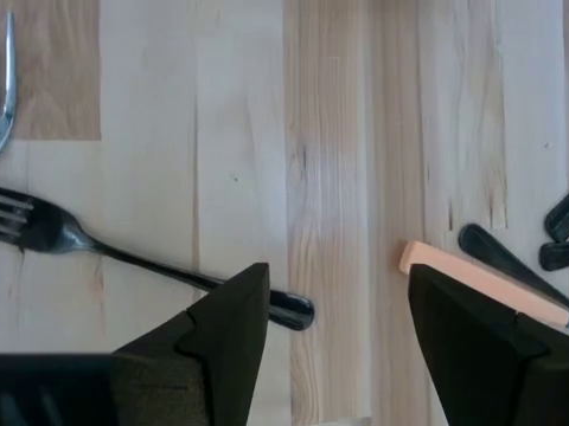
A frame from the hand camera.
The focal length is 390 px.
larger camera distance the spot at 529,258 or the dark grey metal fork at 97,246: The spot at 529,258.
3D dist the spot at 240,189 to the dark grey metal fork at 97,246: 7.1 centimeters.
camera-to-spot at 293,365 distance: 19.5 centimeters.
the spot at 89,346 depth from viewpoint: 18.1 centimeters.
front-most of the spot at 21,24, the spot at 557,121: The spot at 21,24.
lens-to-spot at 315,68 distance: 20.1 centimeters.
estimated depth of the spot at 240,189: 19.4 centimeters.
